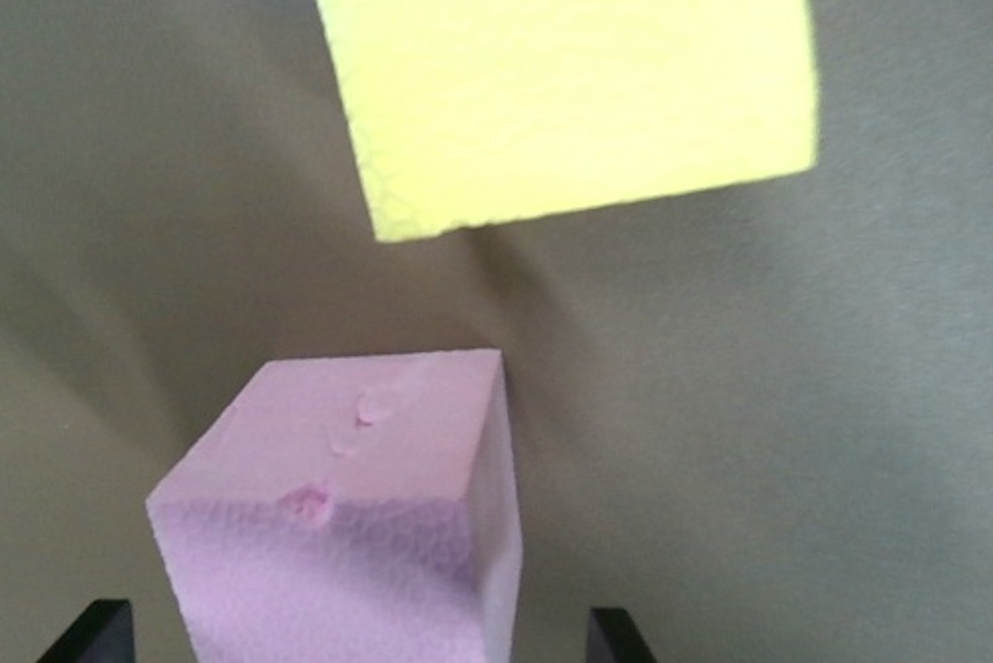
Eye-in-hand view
Input: Suppose the photo fades out column by column, beginning on the right. Is the pink block at (335, 526) gone before the middle of the picture?
Output: No.
Input: If a laser pointer held at the yellow block at (560, 38) put its dot on the pink block at (335, 526), in which direction across the image was it shining, left or right?
Output: Left.
